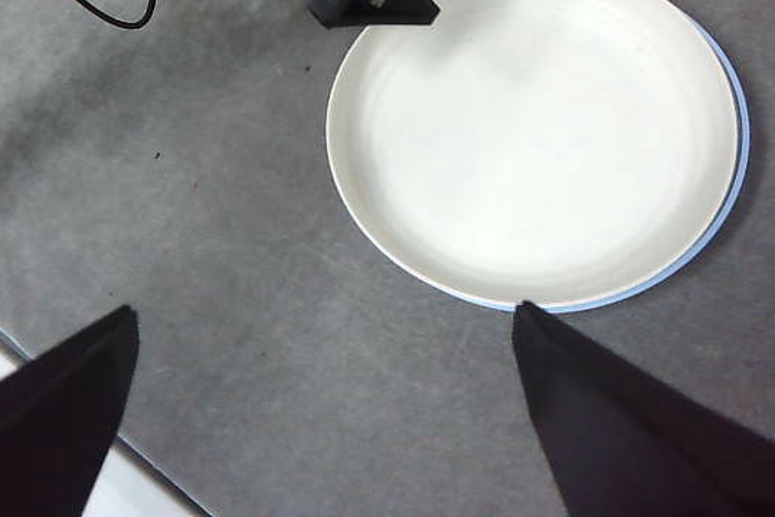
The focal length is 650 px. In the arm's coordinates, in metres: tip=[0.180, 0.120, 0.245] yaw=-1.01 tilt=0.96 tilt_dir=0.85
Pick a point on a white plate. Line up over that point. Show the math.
White plate: pixel (530, 128)
Spot straight below the gripper: (503, 465)
Gap right in the picture ~ 0.040 m
Gap up in the picture ~ 0.171 m
Picture right, in the arm's axes = (cos(yaw), sin(yaw)) = (cos(-1.01), sin(-1.01)) = (0.532, -0.847)
Picture up, in the arm's axes = (-sin(yaw), cos(yaw)) = (0.847, 0.532)
Move = gap right * picture right + gap up * picture up = 0.040 * (0.532, -0.847) + 0.171 * (0.847, 0.532) = (0.166, 0.057) m
New position = tip + move = (0.180, 0.120) + (0.166, 0.057) = (0.346, 0.177) m
Length of the move = sqrt(0.166**2 + 0.057**2) = 0.176 m
Already lined up (within 0.02 m)? 0.176 >= 0.02, so no
